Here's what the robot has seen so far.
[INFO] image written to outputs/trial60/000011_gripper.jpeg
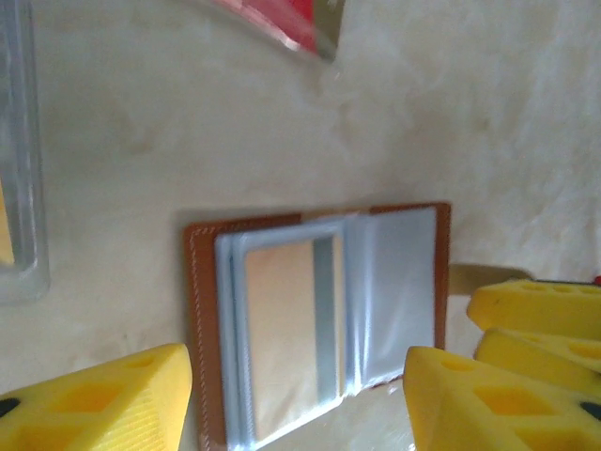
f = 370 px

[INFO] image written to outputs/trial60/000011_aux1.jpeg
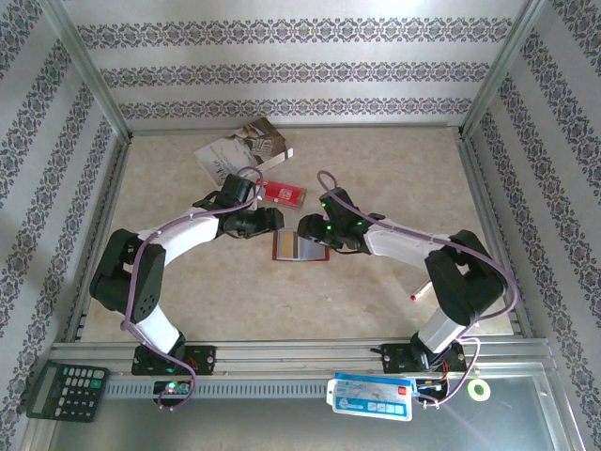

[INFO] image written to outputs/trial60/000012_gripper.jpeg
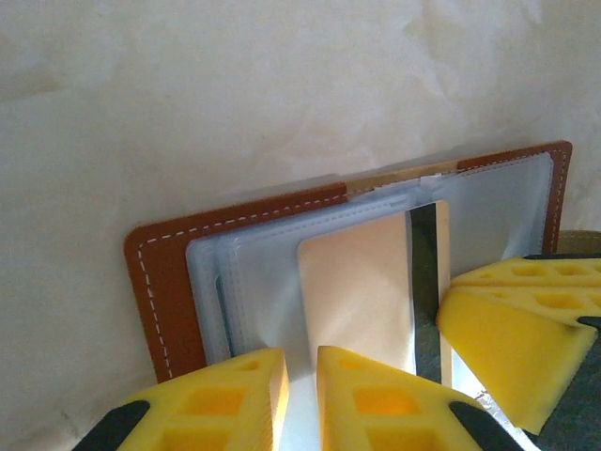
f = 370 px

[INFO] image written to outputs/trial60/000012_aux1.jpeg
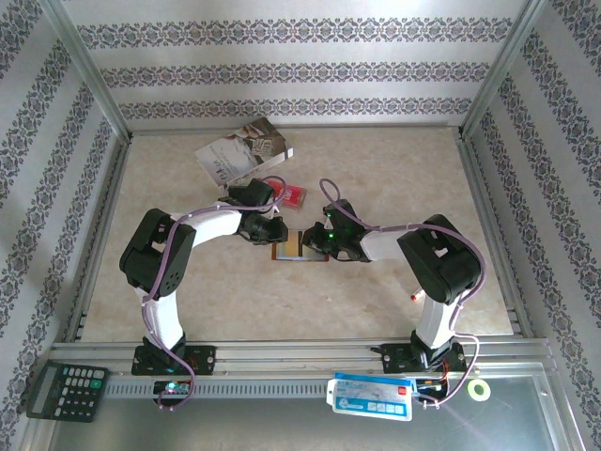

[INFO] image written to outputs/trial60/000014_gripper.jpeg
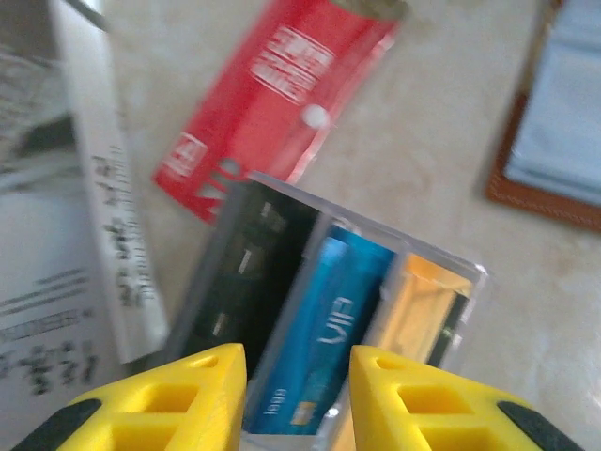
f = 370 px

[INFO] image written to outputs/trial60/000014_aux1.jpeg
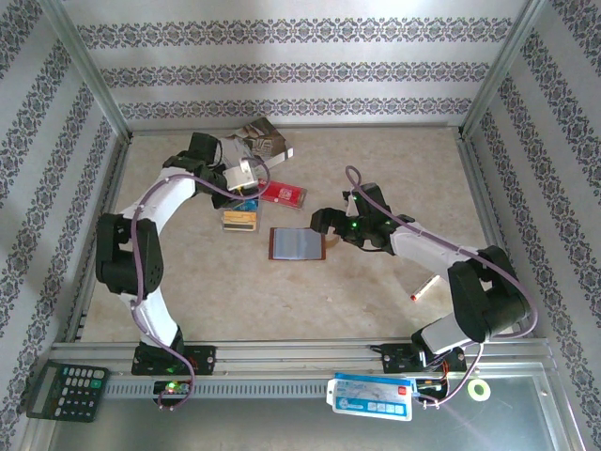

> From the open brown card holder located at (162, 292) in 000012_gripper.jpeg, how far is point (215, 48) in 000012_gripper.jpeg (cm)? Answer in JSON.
{"result_cm": 5.5}
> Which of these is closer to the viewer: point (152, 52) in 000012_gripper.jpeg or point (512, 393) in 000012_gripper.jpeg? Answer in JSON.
{"result": "point (152, 52) in 000012_gripper.jpeg"}
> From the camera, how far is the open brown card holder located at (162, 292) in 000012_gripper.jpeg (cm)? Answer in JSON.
{"result_cm": 8.1}
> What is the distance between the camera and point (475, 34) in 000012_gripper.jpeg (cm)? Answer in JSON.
{"result_cm": 11.5}
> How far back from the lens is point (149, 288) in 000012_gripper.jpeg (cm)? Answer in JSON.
{"result_cm": 8.0}
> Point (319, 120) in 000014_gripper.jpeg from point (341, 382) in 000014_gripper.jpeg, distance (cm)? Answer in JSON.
{"result_cm": 13.1}
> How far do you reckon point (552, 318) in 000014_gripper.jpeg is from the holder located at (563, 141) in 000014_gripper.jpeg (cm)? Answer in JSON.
{"result_cm": 8.4}
